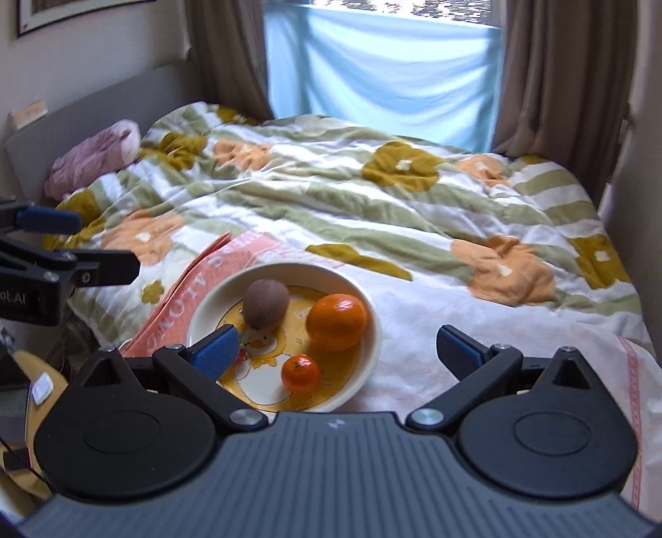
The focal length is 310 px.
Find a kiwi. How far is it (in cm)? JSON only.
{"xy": [265, 304], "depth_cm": 31.4}
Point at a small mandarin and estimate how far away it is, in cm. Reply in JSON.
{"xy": [301, 372], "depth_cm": 26.0}
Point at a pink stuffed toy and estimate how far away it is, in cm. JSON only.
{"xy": [91, 161], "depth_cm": 77.7}
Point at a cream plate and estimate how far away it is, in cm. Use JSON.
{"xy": [368, 351], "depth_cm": 28.8}
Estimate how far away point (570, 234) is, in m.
0.77
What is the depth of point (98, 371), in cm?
6.6
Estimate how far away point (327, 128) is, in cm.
118.9
